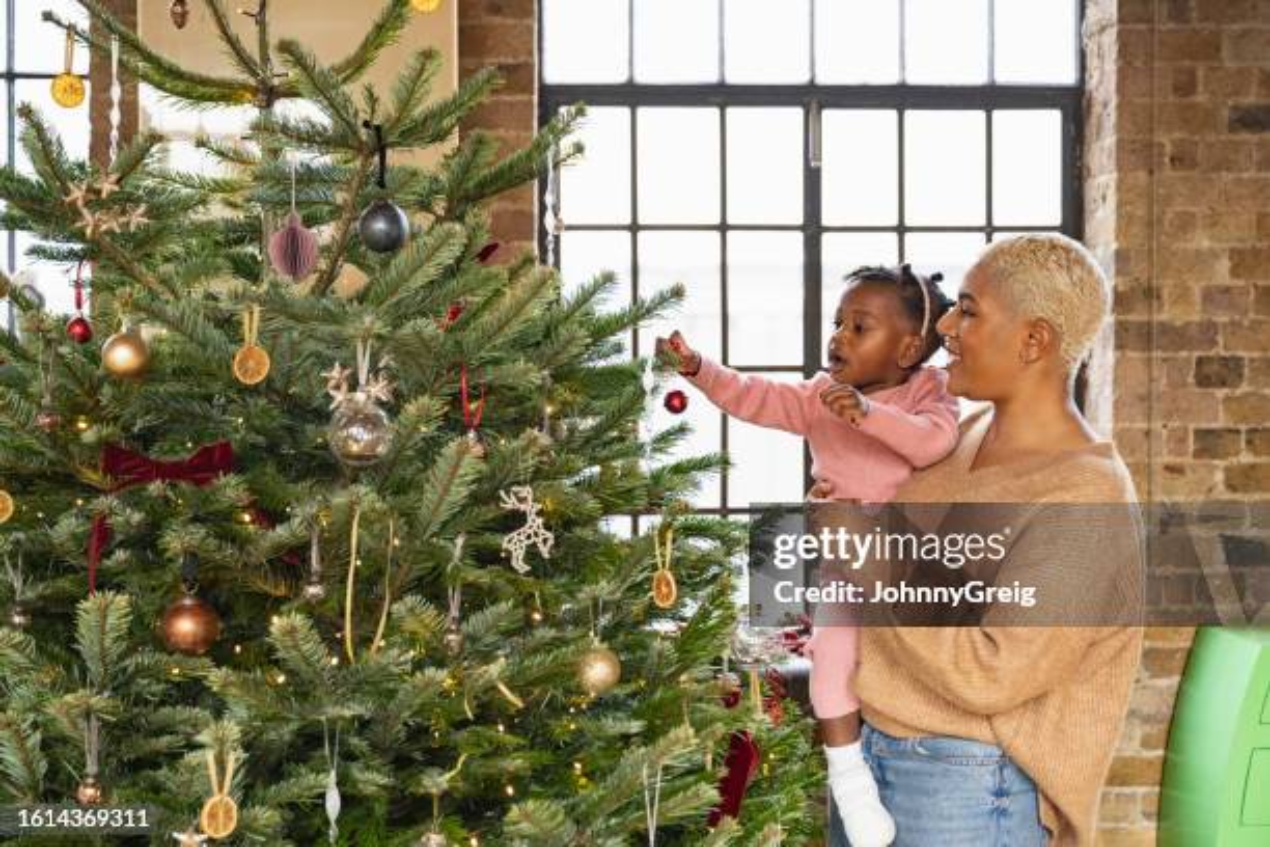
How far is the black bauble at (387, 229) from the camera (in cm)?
190.5
